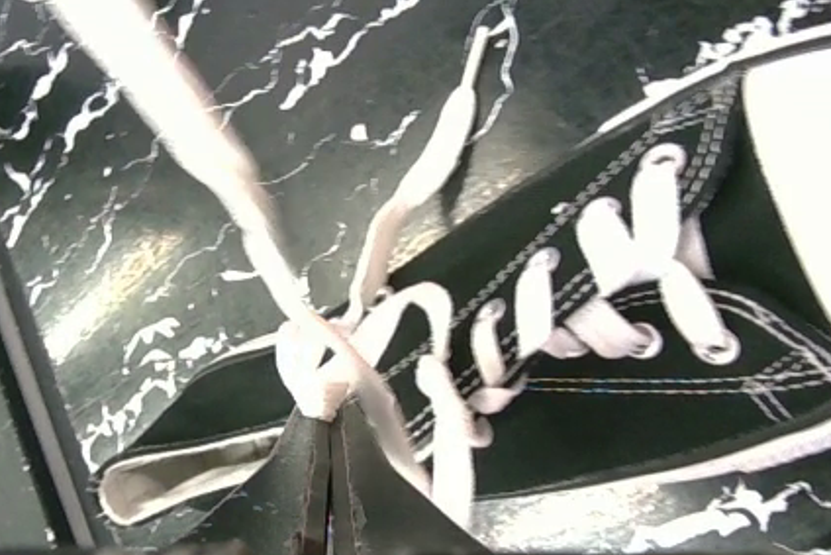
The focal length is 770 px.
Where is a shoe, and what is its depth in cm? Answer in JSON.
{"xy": [720, 295], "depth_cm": 16.2}
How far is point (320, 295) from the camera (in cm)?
27.4
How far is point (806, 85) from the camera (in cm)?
15.3
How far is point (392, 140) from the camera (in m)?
0.255
